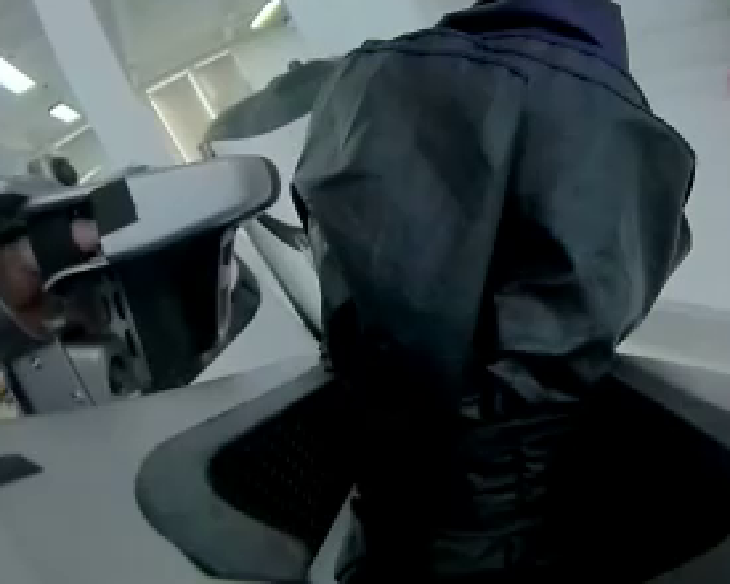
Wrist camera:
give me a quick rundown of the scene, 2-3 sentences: A large piece of dark, wrinkled fabric fills the middle and right of the view, right in front of the camera. Silver and black mechanical equipment is on the left, with grey, dark-centred parts along the bottom edge. Behind it is a pale indoor room with a column and bright lights overhead.
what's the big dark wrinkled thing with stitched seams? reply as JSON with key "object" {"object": "bunched dark fabric"}
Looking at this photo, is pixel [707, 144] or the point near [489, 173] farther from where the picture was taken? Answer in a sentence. Comparing how far pixel [707, 144] and the point near [489, 173] are from the camera, the farther is pixel [707, 144].
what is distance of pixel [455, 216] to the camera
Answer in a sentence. Pixel [455, 216] is at a depth of 84 mm.
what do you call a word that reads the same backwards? A palindrome
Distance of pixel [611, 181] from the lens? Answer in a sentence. Pixel [611, 181] has a depth from the camera of 77 mm.
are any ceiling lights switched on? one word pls Yes
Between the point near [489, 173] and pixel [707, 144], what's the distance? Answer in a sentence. The estimated distance from pixel [707, 144] to the point near [489, 173] is 482 mm.
